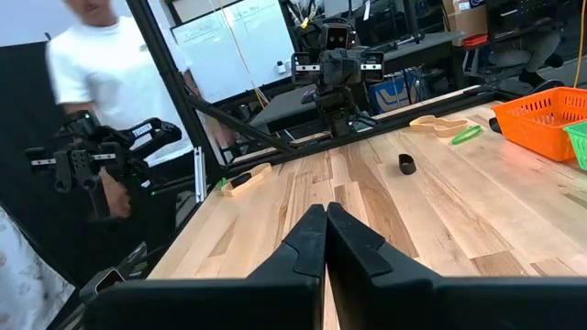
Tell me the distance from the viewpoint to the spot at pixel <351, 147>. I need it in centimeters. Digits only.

71.9

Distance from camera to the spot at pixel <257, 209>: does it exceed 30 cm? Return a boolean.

True

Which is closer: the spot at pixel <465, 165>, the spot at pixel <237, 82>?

spot at pixel <465, 165>

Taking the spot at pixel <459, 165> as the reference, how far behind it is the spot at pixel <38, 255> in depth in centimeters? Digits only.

146.5

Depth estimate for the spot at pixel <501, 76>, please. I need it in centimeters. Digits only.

299.7

